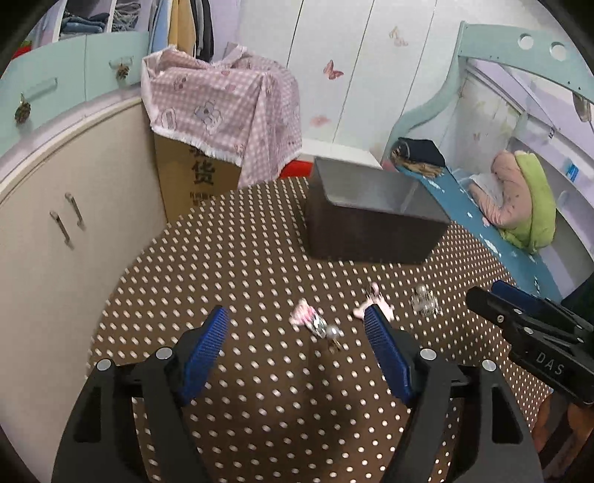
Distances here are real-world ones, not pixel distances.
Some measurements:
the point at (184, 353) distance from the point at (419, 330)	19.6 centimetres
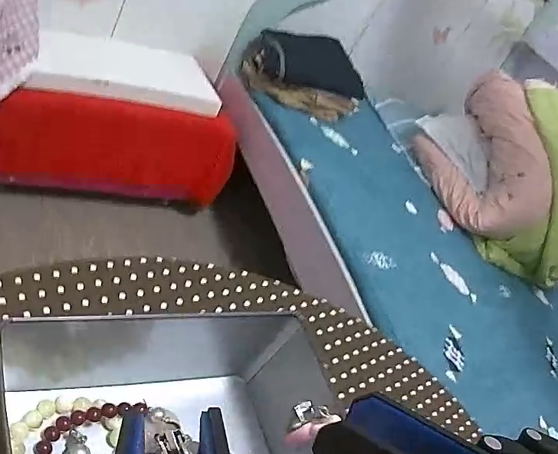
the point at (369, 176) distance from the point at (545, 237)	60.4 centimetres
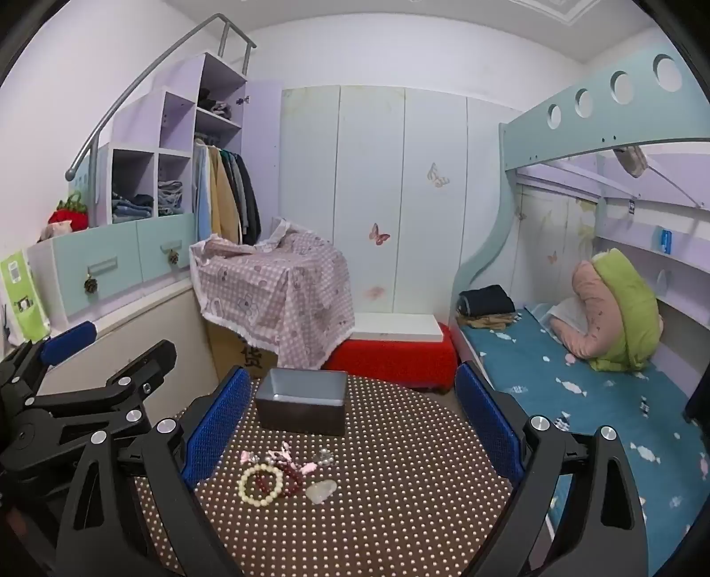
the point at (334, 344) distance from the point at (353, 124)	129.2 centimetres
